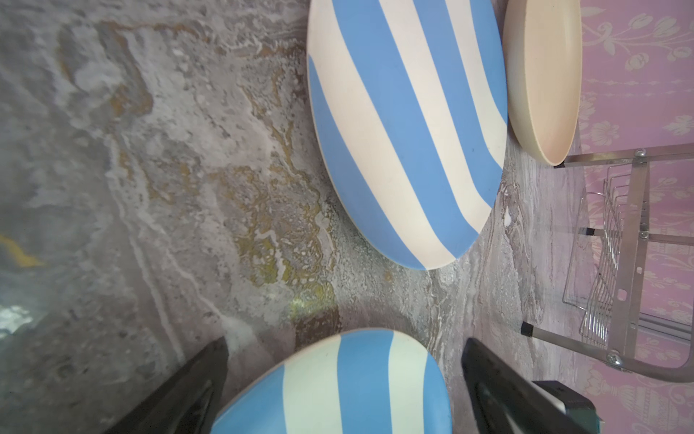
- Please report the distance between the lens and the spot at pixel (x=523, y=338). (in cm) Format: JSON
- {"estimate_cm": 32.7}
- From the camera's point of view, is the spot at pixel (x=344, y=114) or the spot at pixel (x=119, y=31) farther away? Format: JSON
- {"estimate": "spot at pixel (x=344, y=114)"}
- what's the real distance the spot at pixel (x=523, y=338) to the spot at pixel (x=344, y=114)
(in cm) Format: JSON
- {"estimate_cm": 37.7}
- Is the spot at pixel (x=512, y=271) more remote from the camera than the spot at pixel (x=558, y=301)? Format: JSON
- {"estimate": false}
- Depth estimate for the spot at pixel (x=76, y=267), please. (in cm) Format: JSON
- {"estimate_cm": 7.2}
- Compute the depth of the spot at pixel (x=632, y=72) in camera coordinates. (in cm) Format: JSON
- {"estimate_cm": 38.4}
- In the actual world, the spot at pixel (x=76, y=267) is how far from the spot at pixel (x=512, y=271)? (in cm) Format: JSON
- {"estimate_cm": 35.1}
